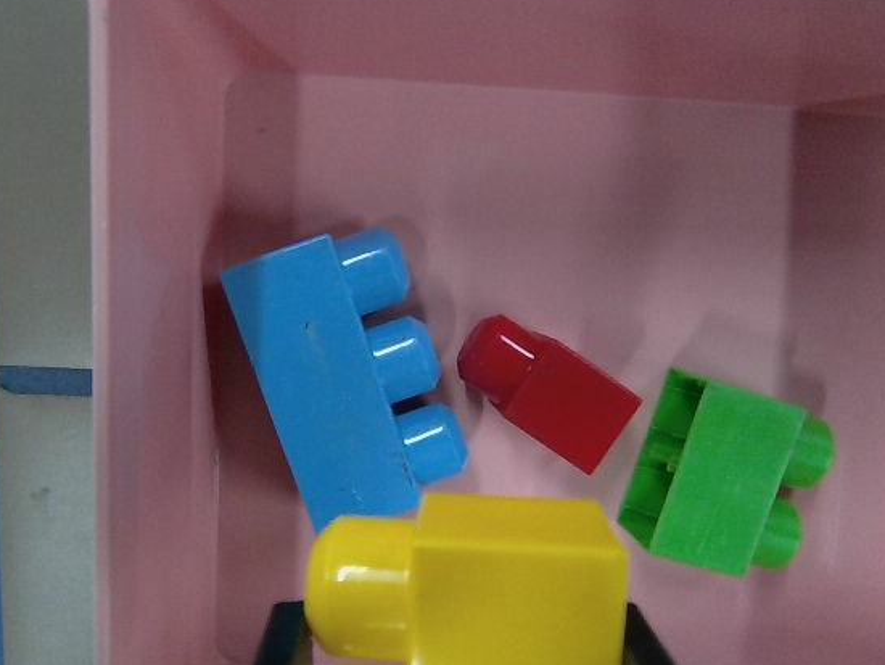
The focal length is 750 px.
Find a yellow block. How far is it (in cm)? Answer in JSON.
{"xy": [496, 594], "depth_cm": 13.4}
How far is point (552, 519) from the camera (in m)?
0.15
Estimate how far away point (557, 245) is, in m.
0.27
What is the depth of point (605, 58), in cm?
22.9
